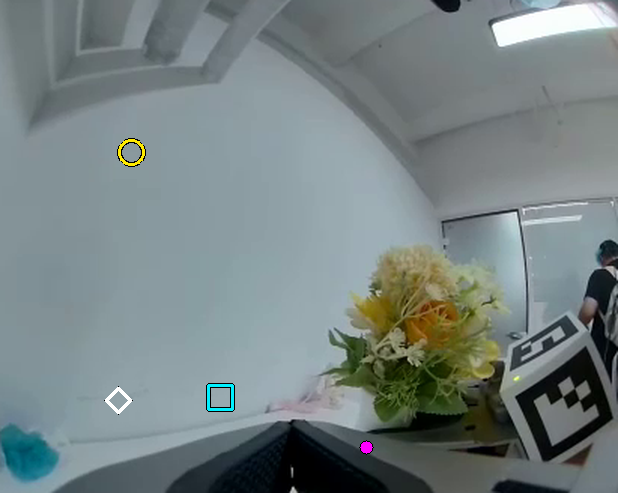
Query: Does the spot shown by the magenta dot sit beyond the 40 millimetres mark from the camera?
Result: yes
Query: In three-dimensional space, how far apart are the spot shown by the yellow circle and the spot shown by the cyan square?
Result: ~772 millimetres
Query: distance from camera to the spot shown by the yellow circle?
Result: ~536 millimetres
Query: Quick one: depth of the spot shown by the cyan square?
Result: ~544 millimetres
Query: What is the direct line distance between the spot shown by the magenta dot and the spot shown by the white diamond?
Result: ~642 millimetres
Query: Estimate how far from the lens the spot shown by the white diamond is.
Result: ~356 millimetres
